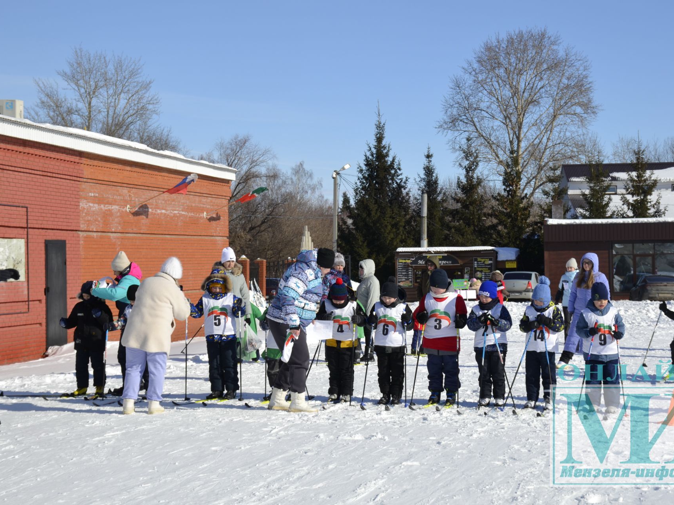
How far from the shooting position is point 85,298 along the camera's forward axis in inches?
332

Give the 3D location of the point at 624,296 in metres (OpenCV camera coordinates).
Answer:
(12.81, 1.96, 30.37)

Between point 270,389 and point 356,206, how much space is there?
32631 mm

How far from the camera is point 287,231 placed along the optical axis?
55.0 meters

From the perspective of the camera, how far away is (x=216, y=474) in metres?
5.04

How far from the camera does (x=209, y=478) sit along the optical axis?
4941 millimetres

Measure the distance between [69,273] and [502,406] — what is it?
33.6 feet

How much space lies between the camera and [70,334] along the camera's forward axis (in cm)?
1479

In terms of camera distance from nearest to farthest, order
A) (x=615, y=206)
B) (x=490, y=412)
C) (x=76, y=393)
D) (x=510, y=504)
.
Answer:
(x=510, y=504)
(x=490, y=412)
(x=76, y=393)
(x=615, y=206)

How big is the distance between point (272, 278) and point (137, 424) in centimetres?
2217

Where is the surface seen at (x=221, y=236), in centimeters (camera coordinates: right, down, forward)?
(-335, -47, 1987)

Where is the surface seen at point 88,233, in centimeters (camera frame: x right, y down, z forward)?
(-545, -42, 1508)

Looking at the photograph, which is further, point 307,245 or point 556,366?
point 307,245

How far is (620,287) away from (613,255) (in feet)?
4.88

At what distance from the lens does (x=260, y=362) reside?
11.9 metres

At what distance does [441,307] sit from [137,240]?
35.4 feet

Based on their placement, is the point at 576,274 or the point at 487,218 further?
the point at 487,218

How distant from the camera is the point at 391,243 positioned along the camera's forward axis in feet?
132

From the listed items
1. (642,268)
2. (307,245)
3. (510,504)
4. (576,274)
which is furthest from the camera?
(642,268)

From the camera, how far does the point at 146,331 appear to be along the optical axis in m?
7.28

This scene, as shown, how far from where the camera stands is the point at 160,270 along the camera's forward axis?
7.69m

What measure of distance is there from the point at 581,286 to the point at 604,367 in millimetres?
2448

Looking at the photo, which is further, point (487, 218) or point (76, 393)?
point (487, 218)
